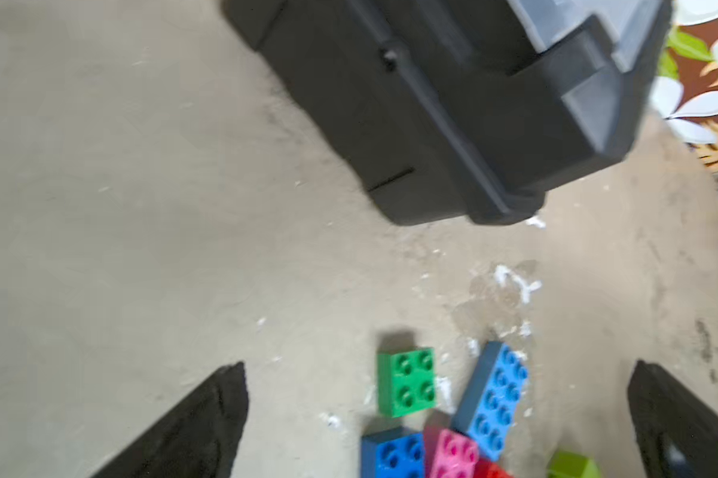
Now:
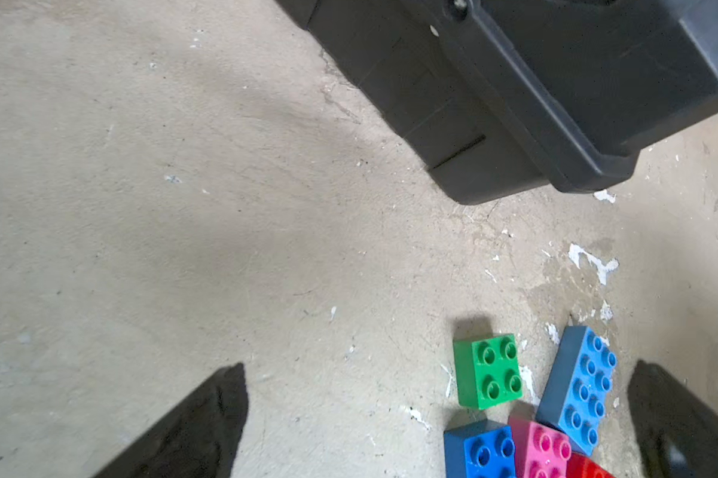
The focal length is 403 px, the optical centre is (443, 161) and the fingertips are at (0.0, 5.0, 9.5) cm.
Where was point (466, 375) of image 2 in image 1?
[385, 385]
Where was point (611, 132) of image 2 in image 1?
[517, 177]
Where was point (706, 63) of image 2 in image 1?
[584, 133]
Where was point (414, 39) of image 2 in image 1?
[354, 75]
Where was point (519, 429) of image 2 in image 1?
[430, 436]
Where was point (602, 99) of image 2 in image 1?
[507, 150]
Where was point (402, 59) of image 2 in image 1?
[345, 89]
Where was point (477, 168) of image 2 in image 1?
[409, 194]
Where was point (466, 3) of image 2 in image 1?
[395, 57]
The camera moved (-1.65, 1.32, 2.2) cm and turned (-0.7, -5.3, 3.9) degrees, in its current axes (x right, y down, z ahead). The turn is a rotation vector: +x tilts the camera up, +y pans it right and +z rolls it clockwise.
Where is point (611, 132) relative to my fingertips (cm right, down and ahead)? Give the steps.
Same point in image 1: (517, 177)
Lens distortion: small
With the camera's turn undone = (517, 177) rotated by (0.7, 5.3, -3.9) degrees = (557, 166)
Disparity in x = 557 - 611 = -54 px
Pixels from centre = 557 - 443 = 114 px
Depth = (focal length * move right - pixels from centre * move ahead) / disparity = (403 * (-1.65) - 114 * 2.2) / (-54) = (-664.95 - 250.8) / (-54) = -915.75 / (-54) = 17.0 cm
Right of the camera = (x - centre x) * depth / focal length = (611 - 443) * 17.0 / 403 = 7.1 cm
Down from the camera = (y - centre y) * depth / focal length = (132 - 161) * 17.0 / 403 = -1.2 cm
Offset = (right, down, depth) - fingertips = (7.1, -1.2, 17.0) - (0.0, 5.0, 9.5) = (7.1, -6.2, 7.5) cm
Between the fingers? no
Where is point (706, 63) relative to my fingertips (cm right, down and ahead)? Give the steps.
Same point in image 1: (584, 133)
Lens distortion: small
With the camera's turn undone = (584, 133) rotated by (0.7, 5.3, -3.9) degrees = (625, 116)
Disparity in x = 625 - 706 = -81 px
Pixels from centre = 625 - 443 = 182 px
Depth = (focal length * move right - pixels from centre * move ahead) / disparity = (403 * (-1.65) - 182 * 2.2) / (-81) = (-664.95 - 400.4) / (-81) = -1065.35 / (-81) = 13.2 cm
Right of the camera ~ 8.7 cm
Down from the camera ~ -3.0 cm
Offset = (right, down, depth) - fingertips = (8.7, -3.0, 13.2) - (0.0, 5.0, 9.5) = (8.7, -8.0, 3.7) cm
Between the fingers? no
